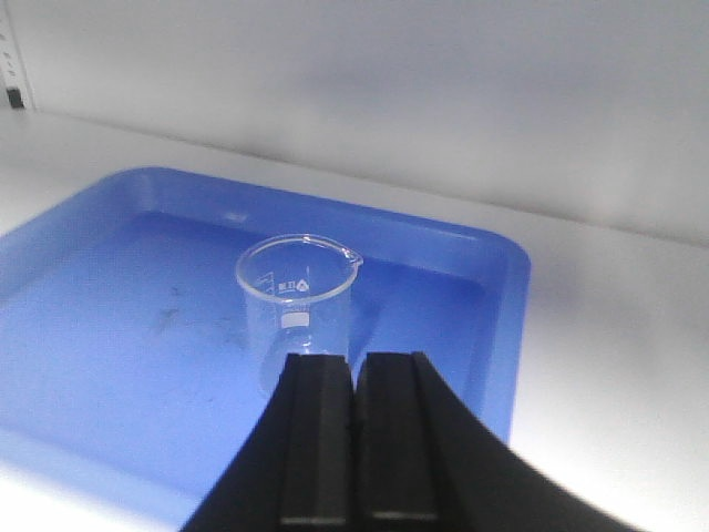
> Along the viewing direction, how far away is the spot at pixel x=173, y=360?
approximately 31.5 centimetres
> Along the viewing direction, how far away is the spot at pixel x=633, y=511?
approximately 25.3 centimetres
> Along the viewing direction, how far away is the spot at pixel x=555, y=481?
approximately 26.5 centimetres
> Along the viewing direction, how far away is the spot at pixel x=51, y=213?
approximately 38.4 centimetres
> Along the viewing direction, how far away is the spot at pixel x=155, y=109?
approximately 59.1 centimetres
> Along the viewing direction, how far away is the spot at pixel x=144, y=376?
approximately 30.2 centimetres
